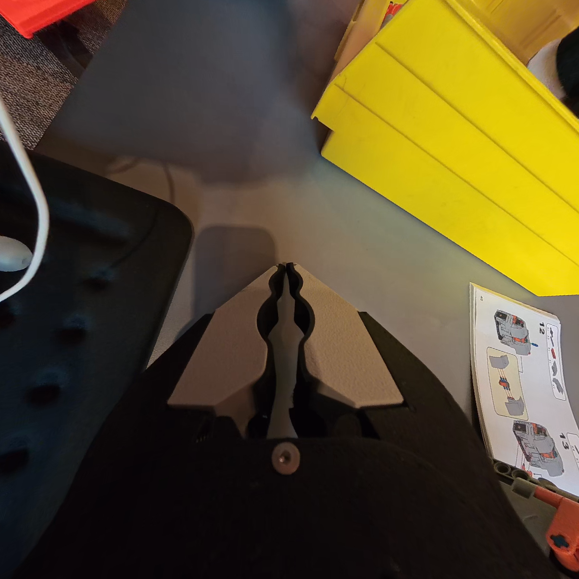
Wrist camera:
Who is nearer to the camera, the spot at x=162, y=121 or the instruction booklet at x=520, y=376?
spot at x=162, y=121

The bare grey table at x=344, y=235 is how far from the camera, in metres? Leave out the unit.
0.179

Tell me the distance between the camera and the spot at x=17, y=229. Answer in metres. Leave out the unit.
0.096

